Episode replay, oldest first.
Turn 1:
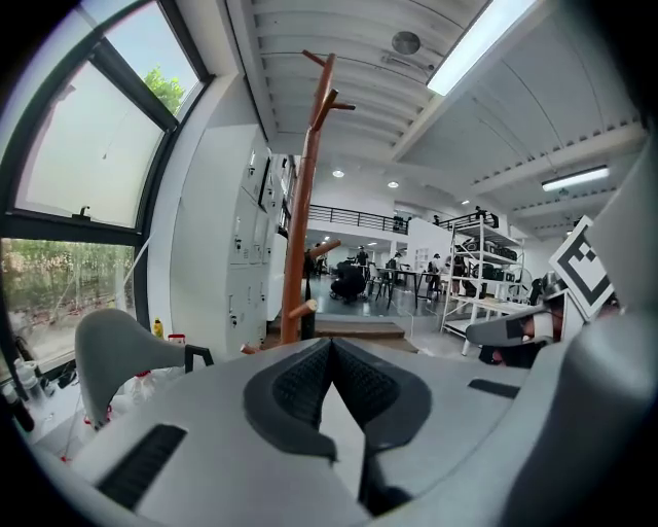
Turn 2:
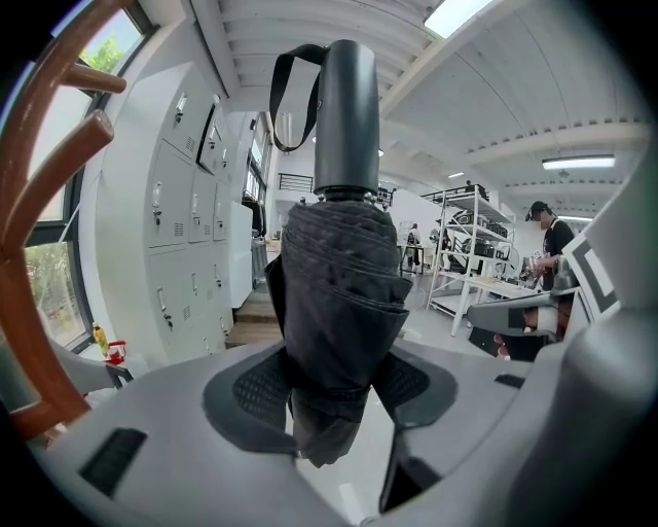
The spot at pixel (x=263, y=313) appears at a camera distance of 1.5 metres.
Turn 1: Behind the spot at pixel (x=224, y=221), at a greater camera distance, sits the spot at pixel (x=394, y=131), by 0.9 metres.
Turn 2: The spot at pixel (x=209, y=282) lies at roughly 0.9 metres from the camera.
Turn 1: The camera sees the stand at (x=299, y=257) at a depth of 0.3 metres.
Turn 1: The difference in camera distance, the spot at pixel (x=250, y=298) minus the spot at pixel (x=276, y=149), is -0.8 metres.
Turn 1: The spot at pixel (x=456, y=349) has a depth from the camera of 1.7 metres.
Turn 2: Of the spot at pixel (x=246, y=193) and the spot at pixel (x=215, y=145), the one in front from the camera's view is the spot at pixel (x=215, y=145).
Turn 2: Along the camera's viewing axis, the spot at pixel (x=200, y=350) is 0.7 metres out.
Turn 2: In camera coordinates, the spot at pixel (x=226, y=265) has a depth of 1.2 metres.
